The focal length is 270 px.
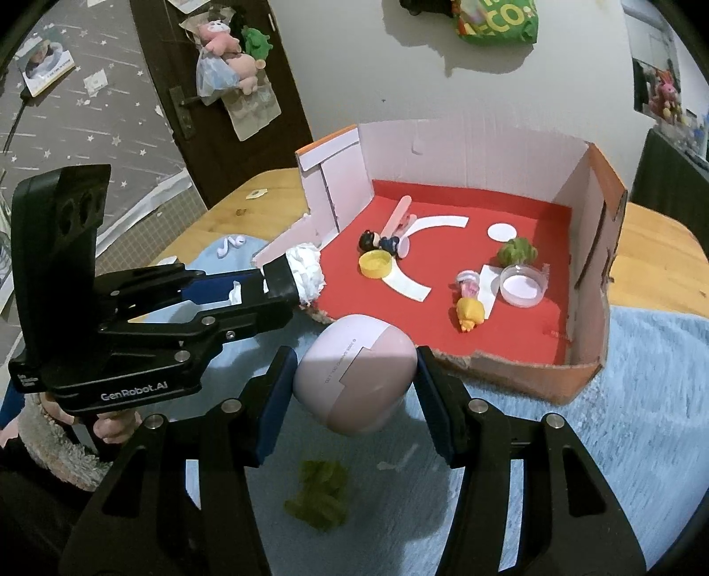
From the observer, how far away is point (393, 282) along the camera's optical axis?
24.5cm

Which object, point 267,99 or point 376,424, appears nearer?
point 376,424

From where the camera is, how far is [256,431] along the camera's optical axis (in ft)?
0.220

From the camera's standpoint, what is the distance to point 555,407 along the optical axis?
0.127 meters

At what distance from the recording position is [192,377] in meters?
0.094

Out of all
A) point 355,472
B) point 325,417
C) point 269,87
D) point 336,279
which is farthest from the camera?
point 269,87

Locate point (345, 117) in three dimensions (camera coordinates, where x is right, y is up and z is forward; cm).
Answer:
(-4.6, 91.4, 132.0)

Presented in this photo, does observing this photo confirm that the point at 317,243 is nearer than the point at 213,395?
No

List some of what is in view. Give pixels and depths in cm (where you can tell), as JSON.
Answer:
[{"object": "pale pink egg-shaped case", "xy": [355, 381], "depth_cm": 10.3}, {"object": "green crumpled toy", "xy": [319, 496], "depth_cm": 11.2}, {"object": "blue towel", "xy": [621, 443]}]

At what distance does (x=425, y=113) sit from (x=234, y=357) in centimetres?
130.5

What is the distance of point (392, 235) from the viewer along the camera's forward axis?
282 mm

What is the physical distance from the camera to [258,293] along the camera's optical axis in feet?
0.527

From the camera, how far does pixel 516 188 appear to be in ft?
0.800

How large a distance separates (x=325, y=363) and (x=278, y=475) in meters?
0.108

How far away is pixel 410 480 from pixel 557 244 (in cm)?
25.3

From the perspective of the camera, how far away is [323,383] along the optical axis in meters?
0.105

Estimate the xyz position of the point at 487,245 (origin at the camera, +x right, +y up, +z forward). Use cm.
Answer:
(13.4, 3.7, 25.0)

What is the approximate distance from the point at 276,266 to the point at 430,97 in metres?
1.261
